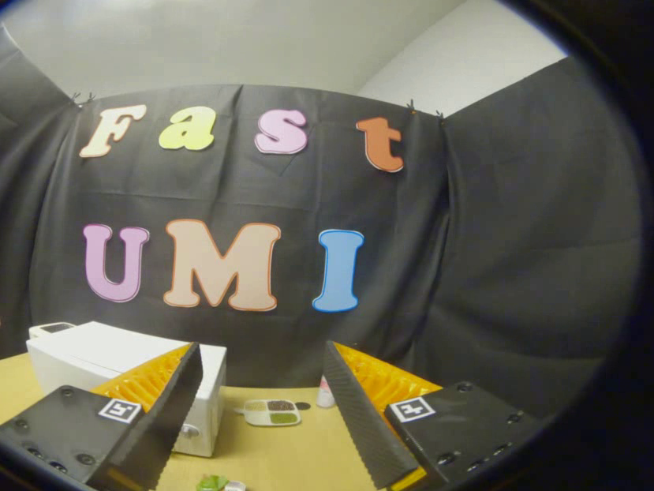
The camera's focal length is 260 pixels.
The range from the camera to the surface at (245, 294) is 78.1 cm.
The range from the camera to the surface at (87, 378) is 25.1 cm.
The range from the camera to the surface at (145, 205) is 69.1 cm.
